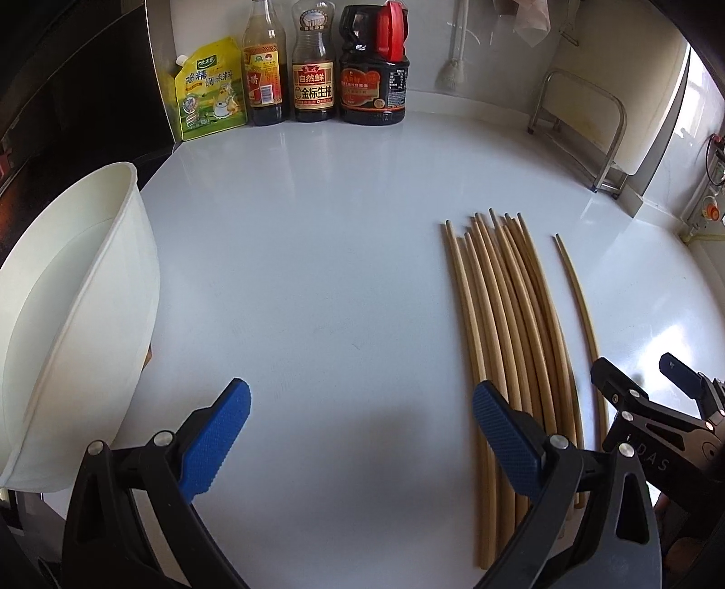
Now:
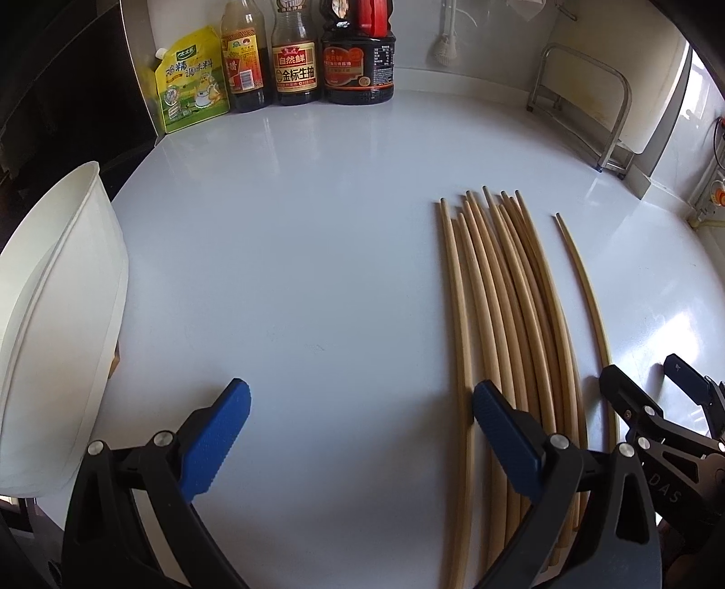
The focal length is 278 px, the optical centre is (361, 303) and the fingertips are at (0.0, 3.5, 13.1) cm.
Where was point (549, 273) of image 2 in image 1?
[547, 287]
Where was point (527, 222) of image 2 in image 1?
[528, 241]
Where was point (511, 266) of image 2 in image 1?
[514, 280]
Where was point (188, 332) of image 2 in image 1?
[221, 333]
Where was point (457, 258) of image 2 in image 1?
[464, 273]
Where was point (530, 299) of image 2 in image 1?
[531, 310]
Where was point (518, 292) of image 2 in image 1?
[520, 304]
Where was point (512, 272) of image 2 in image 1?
[515, 286]
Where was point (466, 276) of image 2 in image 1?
[472, 289]
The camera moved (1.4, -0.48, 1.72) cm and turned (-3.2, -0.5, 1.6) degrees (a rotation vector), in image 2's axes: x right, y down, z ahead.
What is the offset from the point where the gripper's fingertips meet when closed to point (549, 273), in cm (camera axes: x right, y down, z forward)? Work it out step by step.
In image 1: (547, 287)
Lens distortion: too large to triangulate
Depth ≈ 14.4 cm
Right of the camera ≈ 11.7 cm
Down from the camera ≈ -1.9 cm
Offset = (right, down, depth) − fingertips = (11.7, -1.9, 14.4) − (0.0, 3.5, 13.1) = (11.7, -5.4, 1.3) cm
If I closed now, would that point be between the fingertips? no
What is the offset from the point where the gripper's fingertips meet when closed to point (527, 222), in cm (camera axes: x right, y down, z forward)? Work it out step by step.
In image 1: (528, 241)
Lens distortion: too large to triangulate
Depth ≈ 16.8 cm
Right of the camera ≈ 12.0 cm
Down from the camera ≈ -5.9 cm
Offset = (right, down, depth) − fingertips = (12.0, -5.9, 16.8) − (0.0, 3.5, 13.1) = (12.0, -9.4, 3.7) cm
If I closed now, would that point be between the fingertips? no
